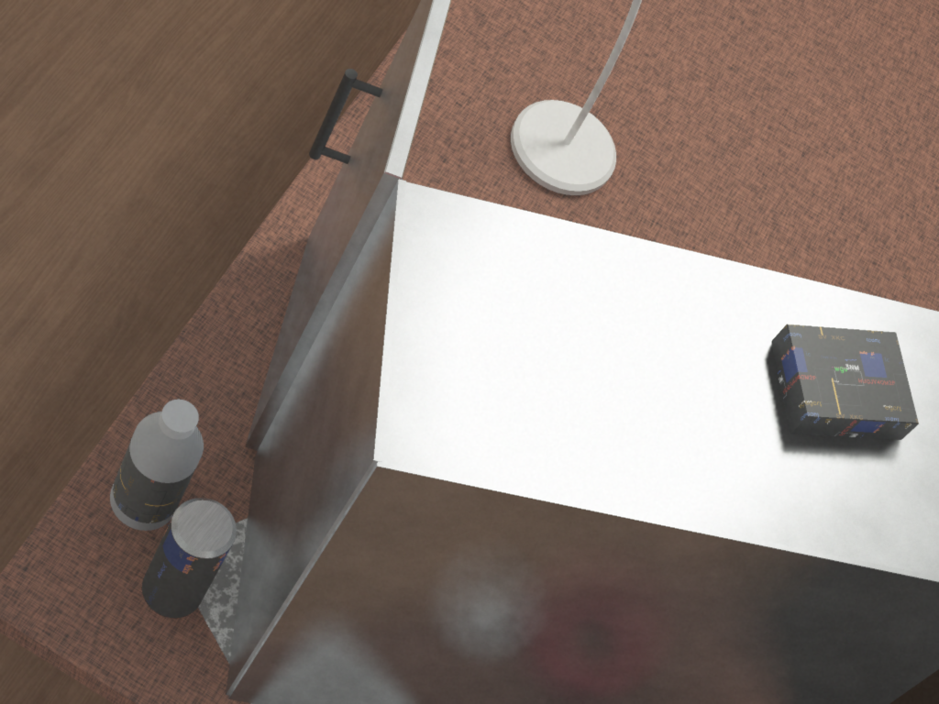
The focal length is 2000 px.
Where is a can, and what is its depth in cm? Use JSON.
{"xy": [188, 557], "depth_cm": 159.0}
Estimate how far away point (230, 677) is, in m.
1.669
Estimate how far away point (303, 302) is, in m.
1.731
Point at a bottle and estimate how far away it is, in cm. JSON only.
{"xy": [158, 467], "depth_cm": 163.2}
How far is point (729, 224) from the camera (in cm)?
212.0
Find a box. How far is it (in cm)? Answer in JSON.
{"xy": [844, 382], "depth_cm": 144.4}
